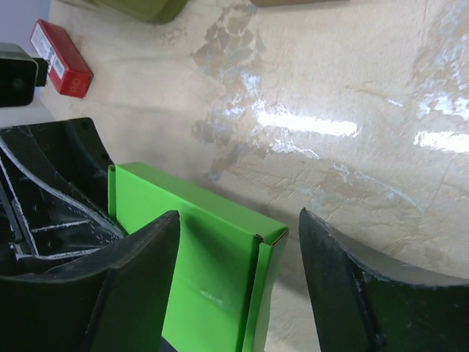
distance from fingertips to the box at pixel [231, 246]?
about 0.7 inches
